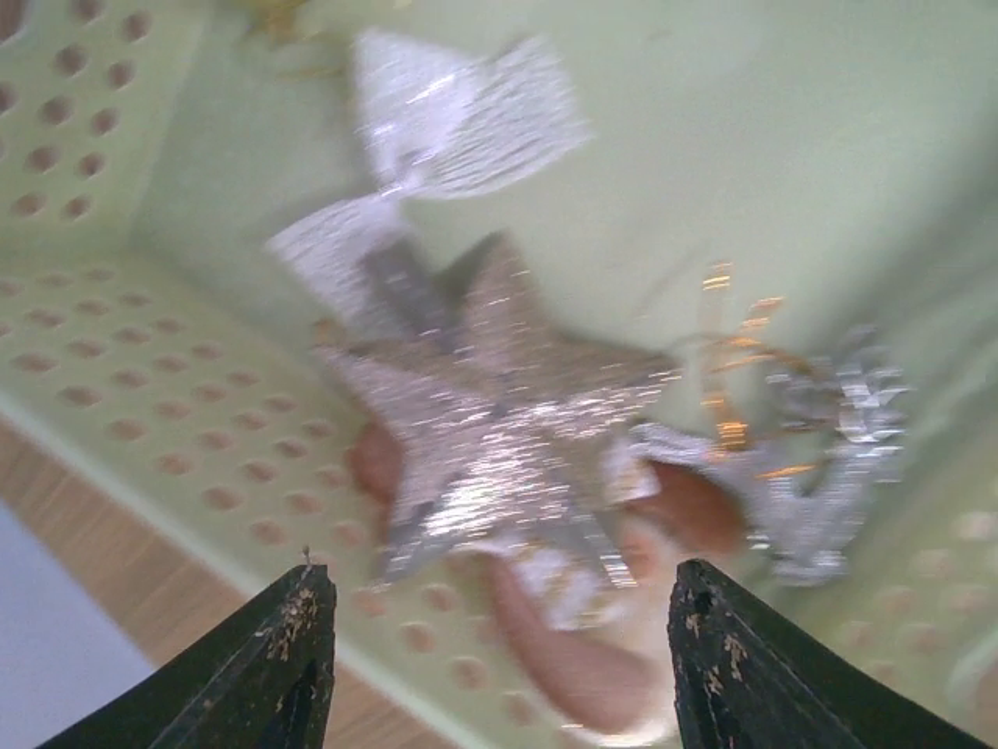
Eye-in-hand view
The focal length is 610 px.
### As pictured, is the white bow to the left or the right of the gripper fingers?
Left.

### Against the white bow, is the silver glitter star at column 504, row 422 down or up in the picture?
Down.

